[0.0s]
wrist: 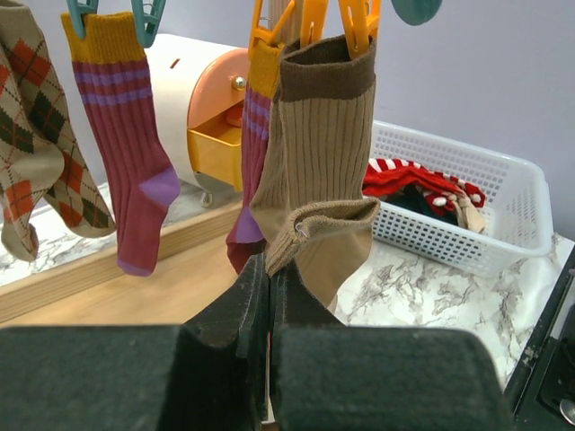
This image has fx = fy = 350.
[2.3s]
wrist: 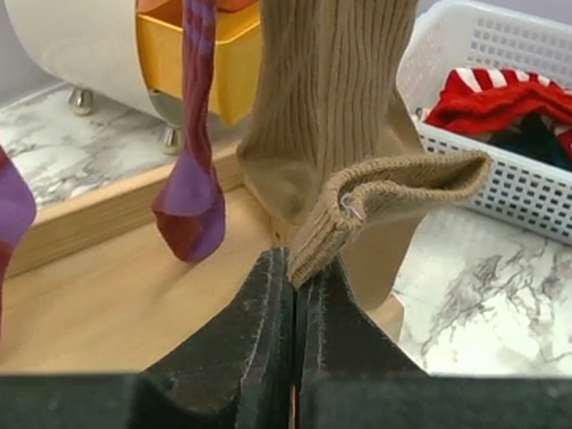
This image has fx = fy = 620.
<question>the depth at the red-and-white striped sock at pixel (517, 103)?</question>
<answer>It's roughly 59.3 cm from the lens.</answer>
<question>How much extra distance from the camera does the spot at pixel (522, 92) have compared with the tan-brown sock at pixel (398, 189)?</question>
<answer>Something like 46.1 cm.</answer>
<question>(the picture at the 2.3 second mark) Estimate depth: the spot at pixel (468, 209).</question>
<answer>Around 60.1 cm.</answer>
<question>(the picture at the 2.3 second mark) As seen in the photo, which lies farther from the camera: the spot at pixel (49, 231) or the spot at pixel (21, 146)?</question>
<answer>Probably the spot at pixel (21, 146).</answer>
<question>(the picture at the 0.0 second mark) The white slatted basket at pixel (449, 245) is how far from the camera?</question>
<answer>It's about 52.9 cm away.</answer>
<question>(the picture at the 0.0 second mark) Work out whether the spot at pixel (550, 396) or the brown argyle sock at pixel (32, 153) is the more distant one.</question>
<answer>Probably the spot at pixel (550, 396).</answer>
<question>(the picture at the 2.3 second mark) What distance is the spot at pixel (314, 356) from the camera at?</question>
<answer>Around 8.5 cm.</answer>
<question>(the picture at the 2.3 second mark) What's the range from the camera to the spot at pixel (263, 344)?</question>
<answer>9.0 cm.</answer>
